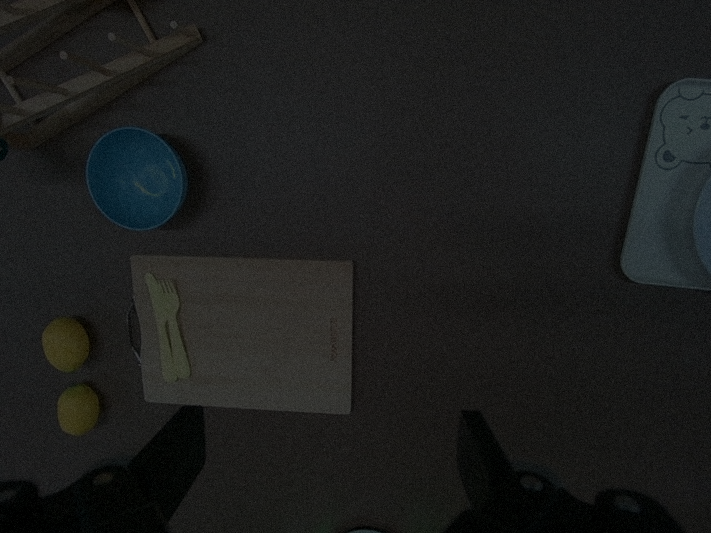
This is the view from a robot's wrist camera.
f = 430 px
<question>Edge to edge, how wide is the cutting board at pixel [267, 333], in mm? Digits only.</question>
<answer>327</answer>
